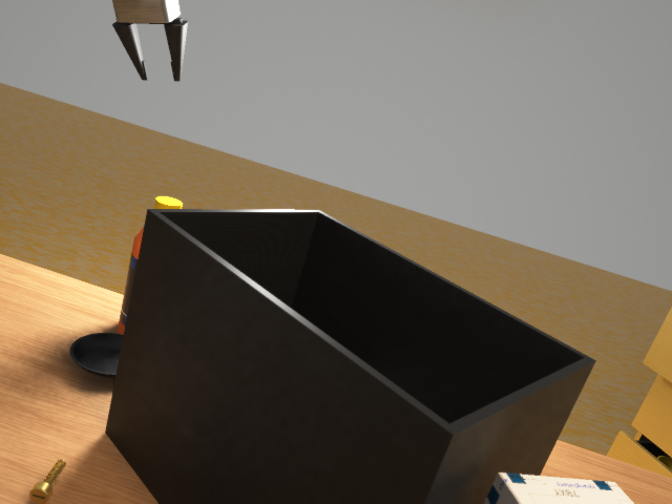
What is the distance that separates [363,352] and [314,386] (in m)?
0.230

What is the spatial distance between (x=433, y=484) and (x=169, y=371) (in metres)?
0.239

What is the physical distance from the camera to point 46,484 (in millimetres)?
442

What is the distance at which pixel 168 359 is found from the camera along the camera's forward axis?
0.455 meters

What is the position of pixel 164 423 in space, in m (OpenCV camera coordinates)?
(-0.137, 0.137, 0.464)

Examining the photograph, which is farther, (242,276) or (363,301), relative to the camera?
(363,301)

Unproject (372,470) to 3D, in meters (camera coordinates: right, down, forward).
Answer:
(0.020, 0.120, 0.323)

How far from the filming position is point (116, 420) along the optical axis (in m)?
0.518

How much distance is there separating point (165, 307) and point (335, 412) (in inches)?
7.20

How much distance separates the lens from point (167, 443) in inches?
18.20

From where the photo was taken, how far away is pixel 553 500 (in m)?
0.341

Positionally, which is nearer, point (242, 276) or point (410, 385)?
point (242, 276)

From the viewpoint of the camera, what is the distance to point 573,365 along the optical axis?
0.415 meters

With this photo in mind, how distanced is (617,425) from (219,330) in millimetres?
2303

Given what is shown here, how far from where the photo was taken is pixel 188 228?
19.49 inches

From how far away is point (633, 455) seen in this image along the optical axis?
4.014 feet

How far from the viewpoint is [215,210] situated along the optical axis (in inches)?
20.18

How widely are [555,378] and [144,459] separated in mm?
332

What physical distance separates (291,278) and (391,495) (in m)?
0.330

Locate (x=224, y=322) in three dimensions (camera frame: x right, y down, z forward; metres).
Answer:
(-0.078, 0.049, 0.406)
